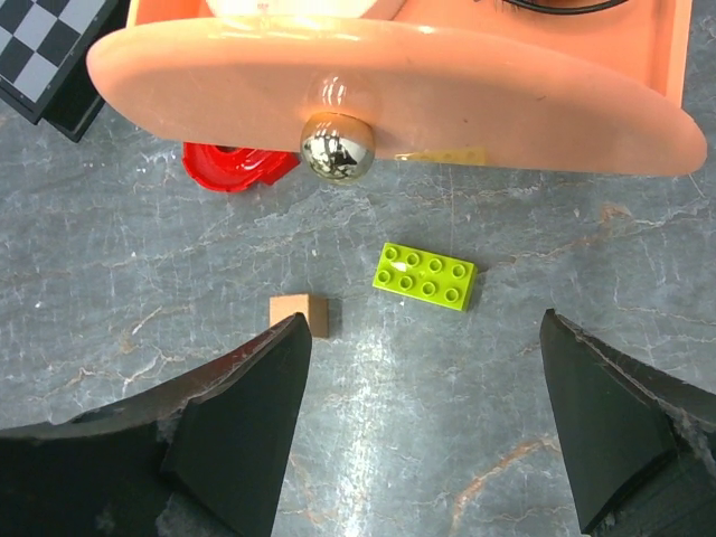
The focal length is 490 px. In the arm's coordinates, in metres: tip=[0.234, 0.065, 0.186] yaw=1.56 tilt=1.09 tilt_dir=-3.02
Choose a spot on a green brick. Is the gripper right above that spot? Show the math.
Green brick: at (426, 276)
Spot straight below the gripper: (495, 344)
Offset right in the image ≈ -0.041 m
Offset up in the image ≈ 0.045 m
Image right, in the arm's axes = (cos(yaw), sin(yaw)) = (cos(1.56), sin(1.56)) = (0.011, 1.000)
Image up, in the arm's axes = (-sin(yaw), cos(yaw)) = (-1.000, 0.011)
Move = offset right * image right + offset up * image up = -0.041 * (0.011, 1.000) + 0.045 * (-1.000, 0.011) = (-0.045, -0.041) m
Target = tip + move = (0.234, 0.065) + (-0.045, -0.041) = (0.189, 0.024) m
Distance to move = sqrt((-0.045)^2 + (-0.041)^2) = 0.061 m
Lined up (within 0.02 m)? 0.061 >= 0.02, so no
